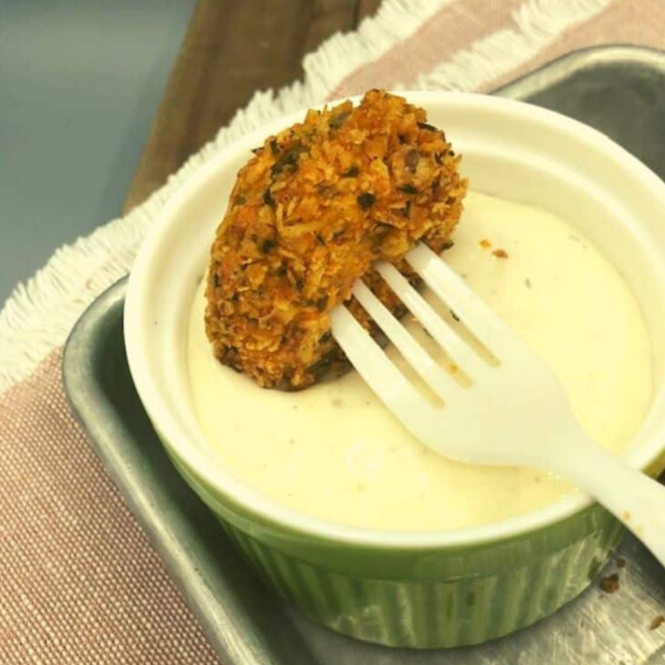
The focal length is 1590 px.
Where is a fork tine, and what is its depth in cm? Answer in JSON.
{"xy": [406, 344], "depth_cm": 26.1}
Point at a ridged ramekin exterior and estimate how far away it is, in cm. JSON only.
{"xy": [420, 575], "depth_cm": 24.4}
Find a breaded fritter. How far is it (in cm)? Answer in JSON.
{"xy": [324, 232], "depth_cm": 25.4}
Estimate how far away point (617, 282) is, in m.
0.280
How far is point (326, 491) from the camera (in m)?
0.256
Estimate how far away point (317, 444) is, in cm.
26.2
